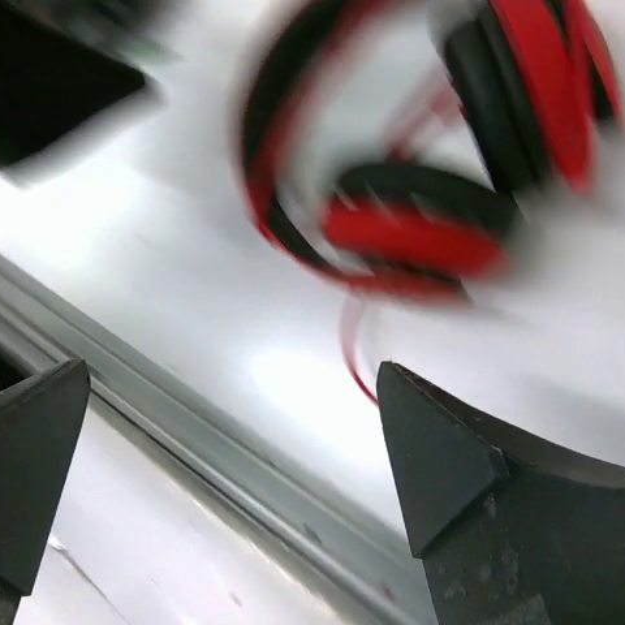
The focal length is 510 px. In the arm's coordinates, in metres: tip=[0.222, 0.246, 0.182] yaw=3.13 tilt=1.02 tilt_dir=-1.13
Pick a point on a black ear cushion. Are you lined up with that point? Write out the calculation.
Black ear cushion: at (468, 57)
Where the gripper would land if it went straight down: (414, 343)
Offset right in the picture ≈ 0.043 m
Offset up in the picture ≈ 0.123 m
Picture right, in the arm's axes = (cos(yaw), sin(yaw)) = (cos(3.13), sin(3.13)) = (-1.000, 0.012)
Picture up, in the arm's axes = (-sin(yaw), cos(yaw)) = (-0.012, -1.000)
Move = offset right * picture right + offset up * picture up = 0.043 * (-1.000, 0.012) + 0.123 * (-0.012, -1.000) = (-0.044, -0.122) m
Target = tip + move = (0.222, 0.246) + (-0.044, -0.122) = (0.178, 0.124) m
Distance to move = sqrt((-0.044)^2 + (-0.122)^2) = 0.130 m
Lined up (within 0.02 m)? 0.130 >= 0.02, so no
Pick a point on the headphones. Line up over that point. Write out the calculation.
Headphones: at (529, 65)
Where the gripper would land if it went straight down: (414, 343)
Offset right in the picture ≈ 0.065 m
Offset up in the picture ≈ 0.115 m
Picture right, in the arm's axes = (cos(yaw), sin(yaw)) = (cos(3.13), sin(3.13)) = (-1.000, 0.012)
Picture up, in the arm's axes = (-sin(yaw), cos(yaw)) = (-0.012, -1.000)
Move = offset right * picture right + offset up * picture up = 0.065 * (-1.000, 0.012) + 0.115 * (-0.012, -1.000) = (-0.066, -0.114) m
Target = tip + move = (0.222, 0.246) + (-0.066, -0.114) = (0.156, 0.132) m
Distance to move = sqrt((-0.066)^2 + (-0.114)^2) = 0.132 m
Lined up to begin with (within 0.02 m)? 0.132 >= 0.02, so no
